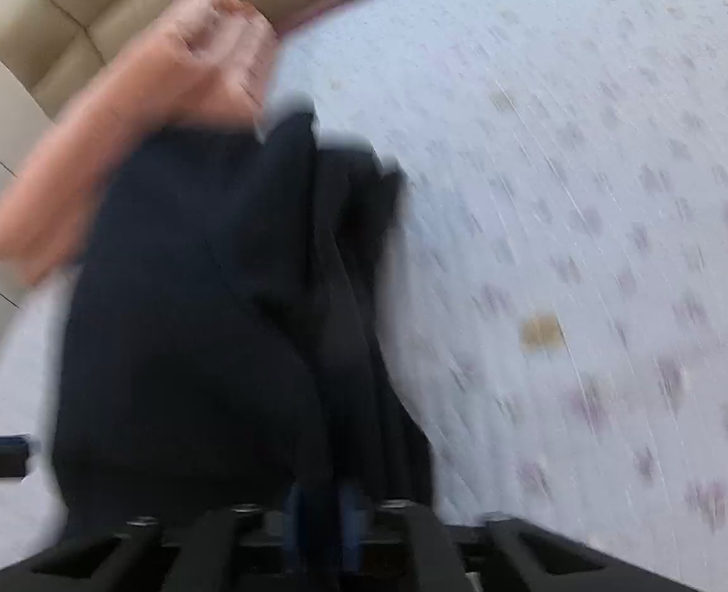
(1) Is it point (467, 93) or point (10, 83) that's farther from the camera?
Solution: Point (10, 83)
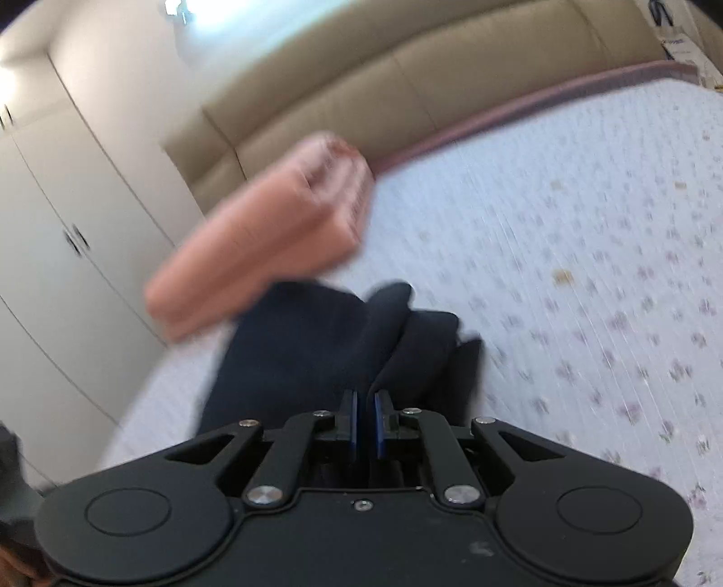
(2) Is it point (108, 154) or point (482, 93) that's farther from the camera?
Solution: Point (108, 154)
